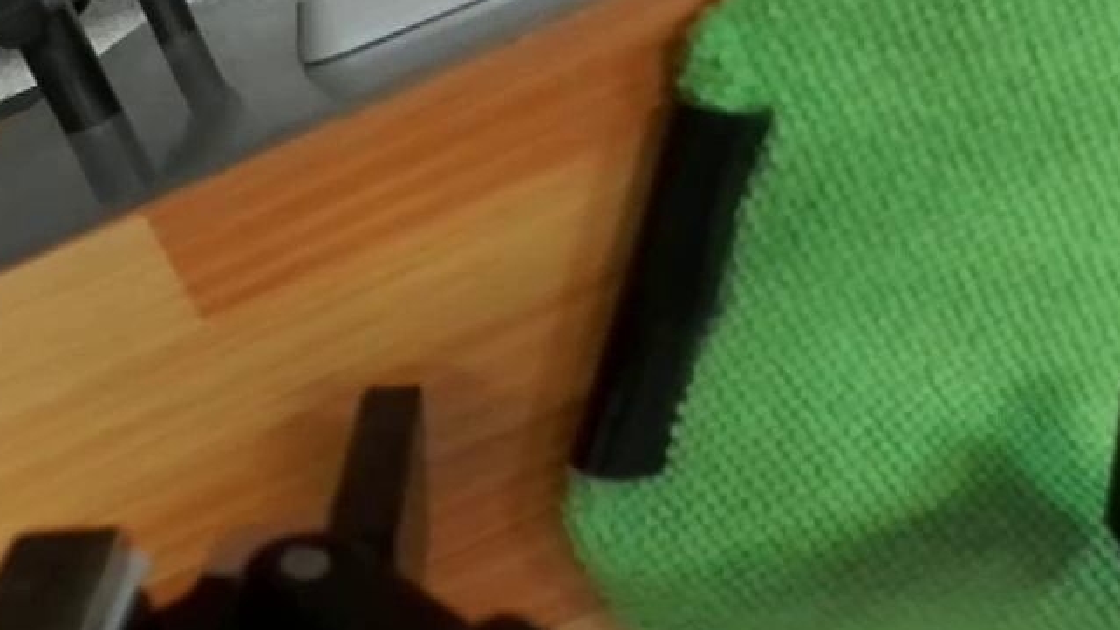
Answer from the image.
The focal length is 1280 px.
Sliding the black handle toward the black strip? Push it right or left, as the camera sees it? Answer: right
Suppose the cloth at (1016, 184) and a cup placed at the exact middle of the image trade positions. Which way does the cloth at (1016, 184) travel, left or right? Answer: left
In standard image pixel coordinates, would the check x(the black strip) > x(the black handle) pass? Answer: yes
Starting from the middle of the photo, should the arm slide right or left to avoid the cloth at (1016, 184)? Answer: left
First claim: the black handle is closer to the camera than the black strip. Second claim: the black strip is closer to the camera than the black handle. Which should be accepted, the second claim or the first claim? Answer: the second claim
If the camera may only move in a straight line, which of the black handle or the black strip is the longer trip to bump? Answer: the black handle
